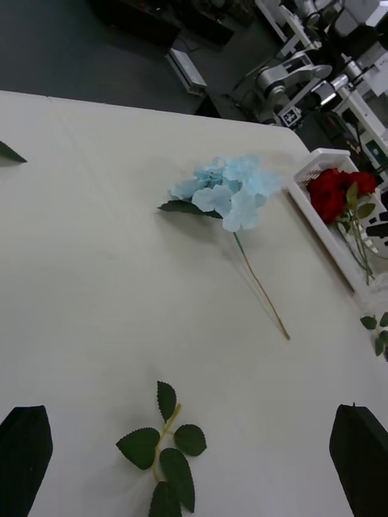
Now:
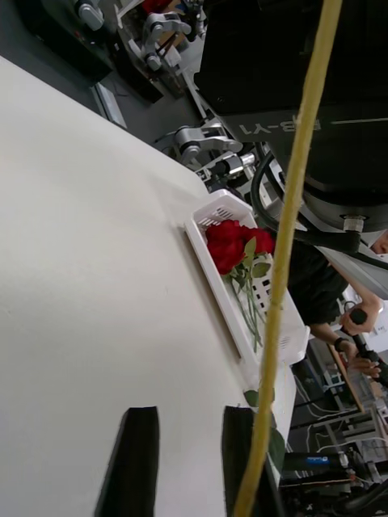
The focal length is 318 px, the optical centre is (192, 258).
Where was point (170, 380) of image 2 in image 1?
[298, 313]
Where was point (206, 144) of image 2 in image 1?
[291, 79]
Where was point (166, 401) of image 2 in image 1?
[297, 327]
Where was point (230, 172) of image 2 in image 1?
[322, 103]
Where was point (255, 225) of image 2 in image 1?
[354, 169]
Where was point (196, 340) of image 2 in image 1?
[313, 282]
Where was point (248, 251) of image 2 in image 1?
[351, 196]
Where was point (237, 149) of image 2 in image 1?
[325, 73]
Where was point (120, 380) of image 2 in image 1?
[266, 315]
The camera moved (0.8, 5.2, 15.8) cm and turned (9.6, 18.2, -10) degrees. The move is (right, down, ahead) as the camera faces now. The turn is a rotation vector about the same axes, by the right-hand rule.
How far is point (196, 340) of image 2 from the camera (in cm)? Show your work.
Same point in image 1: (313, 282)
Lens distortion: small
Corrected for the turn = (313, 282) rotated by (-9.6, -18.2, 10) degrees = (199, 345)
Parallax in y = 345 - 340 = 5 px, too small to triangulate
Estimated depth: about 51.5 cm
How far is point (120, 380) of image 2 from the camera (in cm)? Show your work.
Same point in image 1: (266, 315)
Lens distortion: small
Corrected for the turn = (266, 315) rotated by (-9.6, -18.2, 10) degrees = (149, 374)
Parallax in x = 149 - 120 = 29 px
Pixels from centre = 149 - 192 = -43 px
Depth = (focal length * move right - pixels from centre * move ahead) / parallax = (318 * 0.8 - (-43) * 15.8) / 29 = (254.4 - (-679.4)) / 29 = 933.8 / 29 = 32.2 cm
